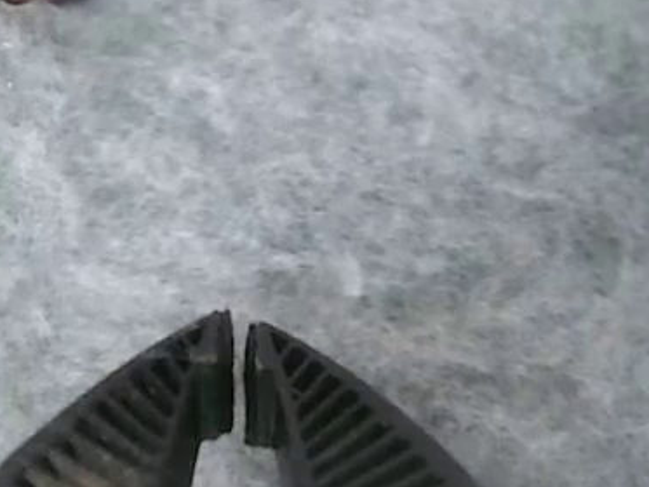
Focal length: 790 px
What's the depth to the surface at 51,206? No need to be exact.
~15 centimeters
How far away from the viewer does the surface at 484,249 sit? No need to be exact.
~15 centimeters
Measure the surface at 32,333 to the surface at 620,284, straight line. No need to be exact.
~11 centimeters
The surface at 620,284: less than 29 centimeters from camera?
yep
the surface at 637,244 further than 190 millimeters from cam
nope
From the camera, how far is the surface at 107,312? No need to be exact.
~15 centimeters
